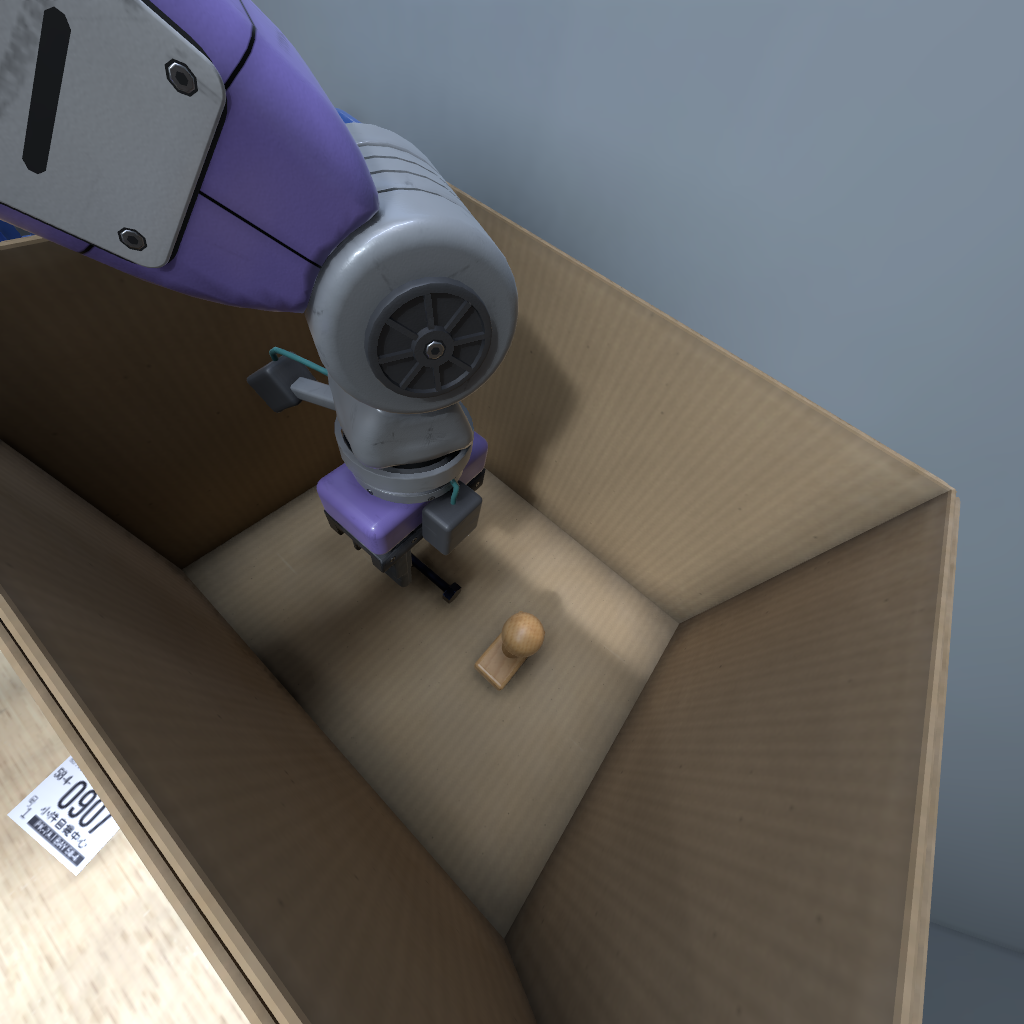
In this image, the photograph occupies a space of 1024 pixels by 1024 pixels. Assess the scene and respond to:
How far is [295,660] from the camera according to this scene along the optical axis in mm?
304

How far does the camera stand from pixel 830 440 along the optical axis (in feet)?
0.665

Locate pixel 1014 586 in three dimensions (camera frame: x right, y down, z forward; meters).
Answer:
(0.459, 0.068, 0.350)

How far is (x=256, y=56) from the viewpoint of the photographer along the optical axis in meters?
0.070

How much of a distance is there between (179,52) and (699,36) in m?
0.387

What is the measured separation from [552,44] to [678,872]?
0.578 meters

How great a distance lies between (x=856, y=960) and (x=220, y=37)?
0.774 ft

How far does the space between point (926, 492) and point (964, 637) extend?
37.3cm

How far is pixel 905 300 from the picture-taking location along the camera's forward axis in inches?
11.31

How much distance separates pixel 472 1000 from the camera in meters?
0.129

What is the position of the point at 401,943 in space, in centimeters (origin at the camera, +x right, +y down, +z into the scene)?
(-3.4, 13.4, 11.9)

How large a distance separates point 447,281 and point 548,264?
0.554 ft

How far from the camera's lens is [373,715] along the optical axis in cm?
29.4

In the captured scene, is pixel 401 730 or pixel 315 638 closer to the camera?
pixel 401 730

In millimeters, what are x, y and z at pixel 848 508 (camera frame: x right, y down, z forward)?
(191, -2, 217)

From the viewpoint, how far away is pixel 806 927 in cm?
10.8

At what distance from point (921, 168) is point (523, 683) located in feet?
1.493

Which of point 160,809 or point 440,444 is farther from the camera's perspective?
point 440,444

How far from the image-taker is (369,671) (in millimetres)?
310

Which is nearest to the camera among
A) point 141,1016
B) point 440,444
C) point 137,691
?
point 137,691

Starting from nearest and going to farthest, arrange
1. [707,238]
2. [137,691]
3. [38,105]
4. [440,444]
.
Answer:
[38,105], [137,691], [440,444], [707,238]

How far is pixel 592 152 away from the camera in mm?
356

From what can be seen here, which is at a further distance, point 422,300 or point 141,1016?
point 141,1016
